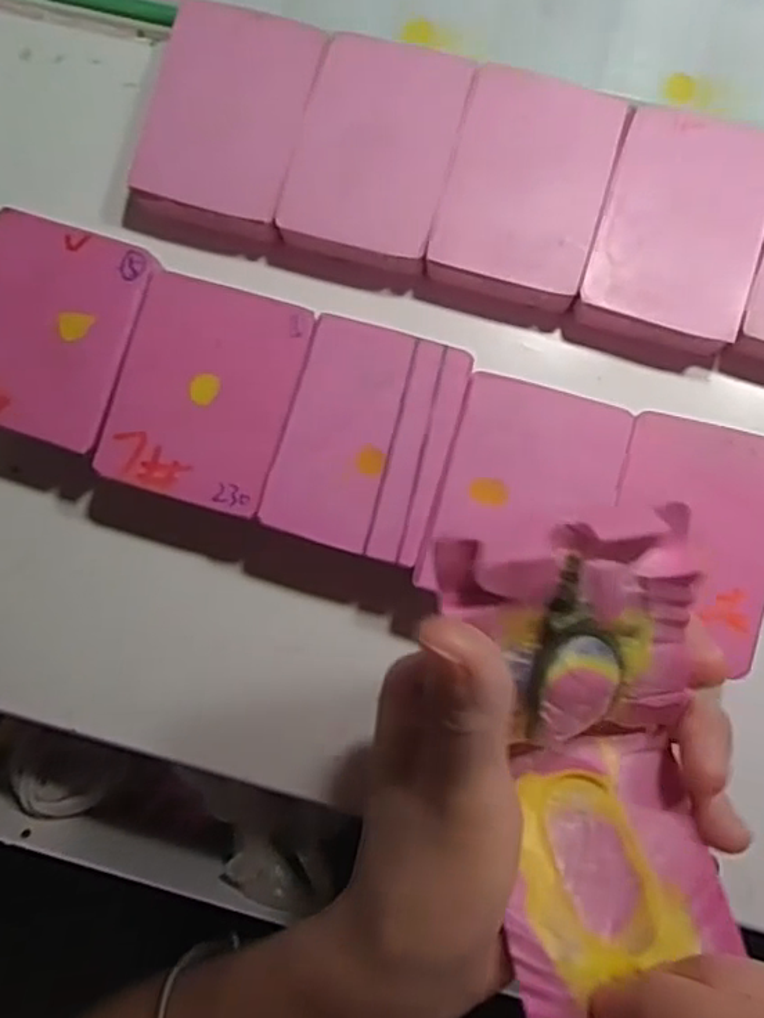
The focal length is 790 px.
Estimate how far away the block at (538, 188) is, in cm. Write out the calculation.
Edges: (555, 79), (494, 296)
Physical span ≈ 7.9 cm
Apparent span = √((555 − 494)² + (296 − 79)²) = 225 px
Depth = focal length × physical span ÷ apparent span = 790 × 7.9 ÷ 225 = 27.7 cm
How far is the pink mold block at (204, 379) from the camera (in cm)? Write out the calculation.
Edges: (236, 289), (171, 498)
Physical span ≈ 7.6 cm
Apparent span = √((236 − 171)² + (498 − 289)²) = 219 px
Depth = focal length × physical span ÷ apparent span = 790 × 7.6 ÷ 219 = 27.4 cm
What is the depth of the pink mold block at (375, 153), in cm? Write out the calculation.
Edges: (403, 44), (342, 260)
Physical span ≈ 7.9 cm
Apparent span = √((403 − 342)² + (260 − 44)²) = 224 px
Depth = focal length × physical span ÷ apparent span = 790 × 7.9 ÷ 224 = 27.9 cm
